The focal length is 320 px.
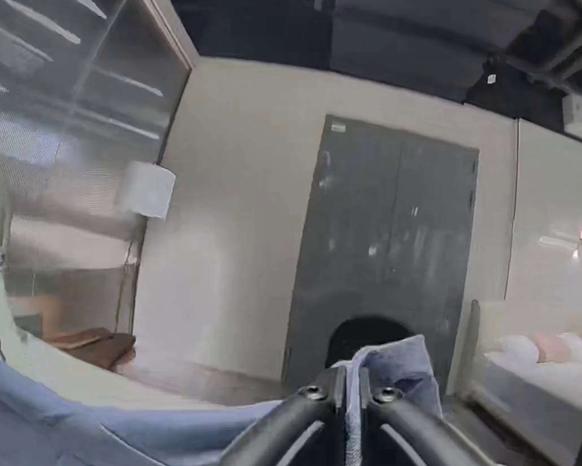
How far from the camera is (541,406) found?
1263mm

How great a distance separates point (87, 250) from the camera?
1940 millimetres

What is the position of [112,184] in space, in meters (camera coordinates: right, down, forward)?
(-1.316, -0.344, 2.140)

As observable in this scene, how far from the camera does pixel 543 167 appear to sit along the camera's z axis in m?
2.462

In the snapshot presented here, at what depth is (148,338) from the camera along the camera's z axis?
257.0 centimetres

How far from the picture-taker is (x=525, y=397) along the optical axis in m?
1.444

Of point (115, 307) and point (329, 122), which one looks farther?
point (329, 122)

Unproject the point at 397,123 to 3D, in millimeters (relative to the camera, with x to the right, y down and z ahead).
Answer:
(917, -986, 2631)

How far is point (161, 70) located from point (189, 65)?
0.459 metres

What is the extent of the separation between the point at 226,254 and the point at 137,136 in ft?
3.895

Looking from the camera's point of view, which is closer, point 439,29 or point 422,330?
point 439,29

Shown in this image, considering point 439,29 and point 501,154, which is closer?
point 439,29

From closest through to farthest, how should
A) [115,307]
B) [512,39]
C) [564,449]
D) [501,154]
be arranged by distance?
[564,449], [512,39], [115,307], [501,154]

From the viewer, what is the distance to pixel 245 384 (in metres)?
2.368

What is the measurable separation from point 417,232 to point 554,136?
77.59 inches

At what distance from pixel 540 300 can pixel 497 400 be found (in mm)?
1231

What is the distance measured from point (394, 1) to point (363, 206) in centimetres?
159.5

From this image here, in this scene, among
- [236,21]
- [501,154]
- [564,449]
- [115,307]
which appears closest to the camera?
[564,449]

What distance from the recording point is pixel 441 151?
258.0 centimetres

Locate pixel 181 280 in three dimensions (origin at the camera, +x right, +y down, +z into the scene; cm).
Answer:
(-93.0, 38.9, 260.5)

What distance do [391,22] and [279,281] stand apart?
2145 mm

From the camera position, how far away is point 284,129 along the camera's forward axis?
2694 mm

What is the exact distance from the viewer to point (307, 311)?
8.335ft
